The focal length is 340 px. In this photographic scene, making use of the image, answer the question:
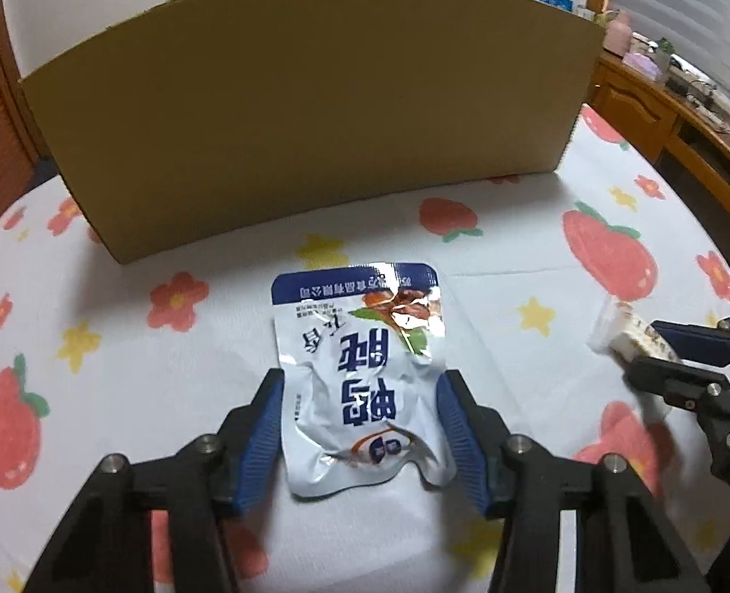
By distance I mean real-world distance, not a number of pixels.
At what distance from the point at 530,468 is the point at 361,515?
0.06 meters

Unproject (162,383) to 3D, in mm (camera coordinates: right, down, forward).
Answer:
(-86, 37, 122)

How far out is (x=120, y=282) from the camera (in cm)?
15.2

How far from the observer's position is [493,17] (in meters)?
0.11

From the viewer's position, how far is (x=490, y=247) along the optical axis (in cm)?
16.9

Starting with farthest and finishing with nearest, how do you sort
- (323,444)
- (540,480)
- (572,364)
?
1. (572,364)
2. (323,444)
3. (540,480)

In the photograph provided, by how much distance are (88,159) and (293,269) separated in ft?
0.37

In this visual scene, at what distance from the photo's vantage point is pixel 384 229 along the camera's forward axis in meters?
0.17

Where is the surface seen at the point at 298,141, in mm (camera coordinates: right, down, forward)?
(-30, -70, 141)

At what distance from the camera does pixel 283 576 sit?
83mm

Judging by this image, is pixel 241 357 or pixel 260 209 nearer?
pixel 241 357

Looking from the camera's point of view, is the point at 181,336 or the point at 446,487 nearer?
the point at 446,487

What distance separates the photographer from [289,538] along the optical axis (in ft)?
0.30

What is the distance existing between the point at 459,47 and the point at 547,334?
0.14 metres

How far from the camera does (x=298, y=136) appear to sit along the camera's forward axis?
0.456ft

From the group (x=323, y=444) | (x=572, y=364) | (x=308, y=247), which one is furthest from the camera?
(x=308, y=247)

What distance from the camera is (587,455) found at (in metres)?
0.11

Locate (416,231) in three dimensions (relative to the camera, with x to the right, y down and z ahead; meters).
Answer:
(0.027, -0.034, 0.174)

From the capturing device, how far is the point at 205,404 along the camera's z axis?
119mm

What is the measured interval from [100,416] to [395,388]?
0.13m

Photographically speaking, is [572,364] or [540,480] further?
[572,364]

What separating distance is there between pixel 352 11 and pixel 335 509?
181mm
